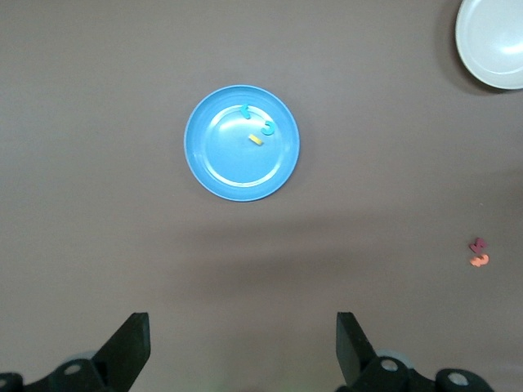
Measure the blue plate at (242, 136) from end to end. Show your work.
Physical span ≈ 19.8 cm
Endpoints: (242, 85), (242, 201)
Span in pixels = 201 - 85 = 116 px
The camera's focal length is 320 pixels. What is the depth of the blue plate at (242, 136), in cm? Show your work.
Distance from the camera = focal length × physical span / span in pixels = 320 × 19.8 / 116 = 54.6 cm
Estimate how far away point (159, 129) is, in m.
0.564
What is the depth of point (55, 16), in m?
0.536
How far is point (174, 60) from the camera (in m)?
0.544
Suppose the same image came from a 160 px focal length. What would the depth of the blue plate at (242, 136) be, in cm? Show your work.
Distance from the camera = focal length × physical span / span in pixels = 160 × 19.8 / 116 = 27.3 cm
